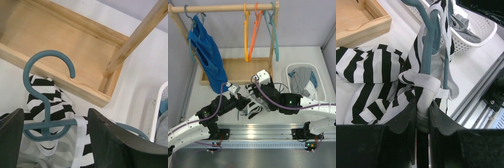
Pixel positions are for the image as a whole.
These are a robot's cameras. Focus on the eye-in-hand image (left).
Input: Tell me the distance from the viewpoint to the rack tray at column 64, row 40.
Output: approx. 54 cm
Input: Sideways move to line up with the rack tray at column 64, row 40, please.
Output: right 2 cm
